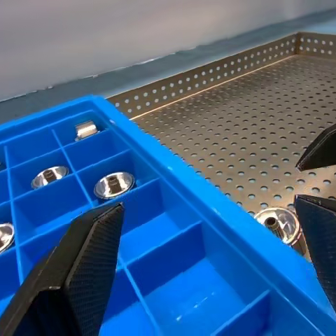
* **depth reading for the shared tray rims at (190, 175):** 17.3 cm
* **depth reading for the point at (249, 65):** 48.7 cm
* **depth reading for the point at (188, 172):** 17.5 cm
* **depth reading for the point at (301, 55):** 51.9 cm
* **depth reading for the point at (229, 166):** 29.1 cm
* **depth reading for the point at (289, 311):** 11.2 cm
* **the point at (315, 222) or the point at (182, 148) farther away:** the point at (182, 148)
